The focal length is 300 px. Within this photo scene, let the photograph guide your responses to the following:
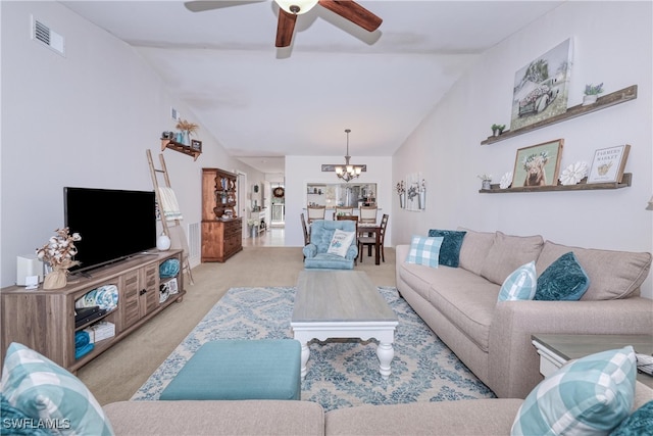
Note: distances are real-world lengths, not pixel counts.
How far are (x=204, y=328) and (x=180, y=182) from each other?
3000 millimetres

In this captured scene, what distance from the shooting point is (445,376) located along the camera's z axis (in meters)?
2.12

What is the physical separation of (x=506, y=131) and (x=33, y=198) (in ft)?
14.4

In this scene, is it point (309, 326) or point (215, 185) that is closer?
point (309, 326)

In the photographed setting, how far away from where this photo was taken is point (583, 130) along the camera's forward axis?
7.85 ft

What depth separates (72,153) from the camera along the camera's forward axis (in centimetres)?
267

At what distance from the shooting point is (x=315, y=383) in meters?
2.01

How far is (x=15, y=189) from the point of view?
215 cm

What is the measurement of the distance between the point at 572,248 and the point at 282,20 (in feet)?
8.65

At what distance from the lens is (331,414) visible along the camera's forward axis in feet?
3.46

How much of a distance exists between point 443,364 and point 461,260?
140cm

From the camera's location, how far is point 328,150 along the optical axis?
25.5 ft

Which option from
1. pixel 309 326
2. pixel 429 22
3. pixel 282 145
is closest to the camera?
pixel 309 326

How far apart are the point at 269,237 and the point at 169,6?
8.15 m

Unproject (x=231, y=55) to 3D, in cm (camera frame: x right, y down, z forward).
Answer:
(-121, -206, 380)

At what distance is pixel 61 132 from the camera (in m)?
2.54

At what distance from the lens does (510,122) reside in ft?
10.6

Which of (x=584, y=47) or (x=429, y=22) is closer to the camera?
(x=584, y=47)

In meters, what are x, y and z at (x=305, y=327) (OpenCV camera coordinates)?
(-0.14, 0.73, 2.01)

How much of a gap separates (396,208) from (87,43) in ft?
21.7

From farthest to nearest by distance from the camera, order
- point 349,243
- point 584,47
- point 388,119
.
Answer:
1. point 388,119
2. point 349,243
3. point 584,47

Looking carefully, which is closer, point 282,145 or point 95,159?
point 95,159

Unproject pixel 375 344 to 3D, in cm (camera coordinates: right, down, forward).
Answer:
(42, 107, 253)
